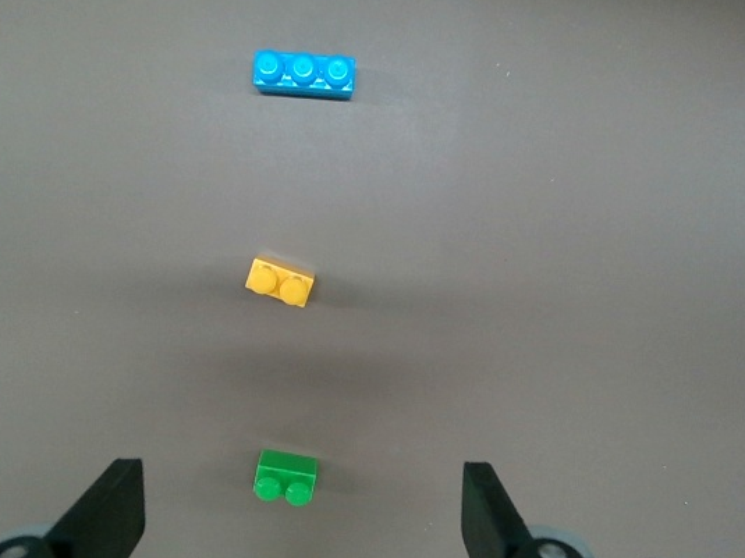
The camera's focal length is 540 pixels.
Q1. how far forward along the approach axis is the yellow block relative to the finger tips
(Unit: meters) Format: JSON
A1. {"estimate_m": 0.372}

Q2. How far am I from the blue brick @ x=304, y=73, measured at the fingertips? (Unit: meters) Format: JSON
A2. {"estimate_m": 0.411}

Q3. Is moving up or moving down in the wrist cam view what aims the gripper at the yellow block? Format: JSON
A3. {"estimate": "up"}

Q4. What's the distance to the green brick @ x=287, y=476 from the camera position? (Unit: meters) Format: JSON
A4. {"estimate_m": 0.568}

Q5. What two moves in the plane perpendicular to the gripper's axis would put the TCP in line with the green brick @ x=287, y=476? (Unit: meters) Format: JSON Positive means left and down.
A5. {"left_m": 0.046, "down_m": 0.192}

